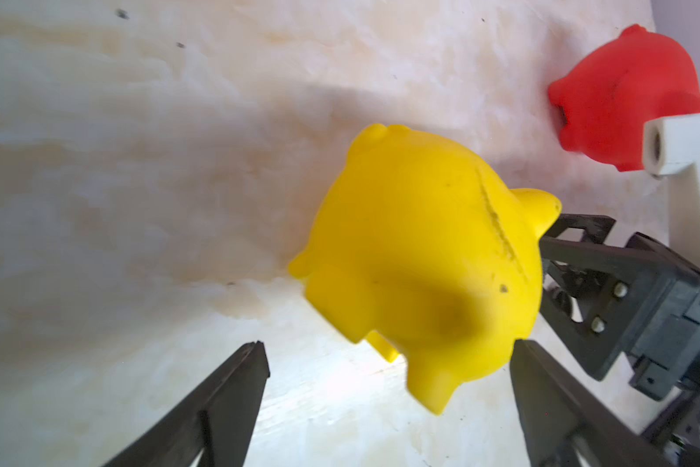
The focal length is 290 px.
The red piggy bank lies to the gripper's right.
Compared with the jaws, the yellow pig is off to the right.
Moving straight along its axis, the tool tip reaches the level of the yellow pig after 20 millimeters.
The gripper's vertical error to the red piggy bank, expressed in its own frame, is 54 millimeters up.
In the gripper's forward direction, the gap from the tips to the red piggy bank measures 203 millimeters.
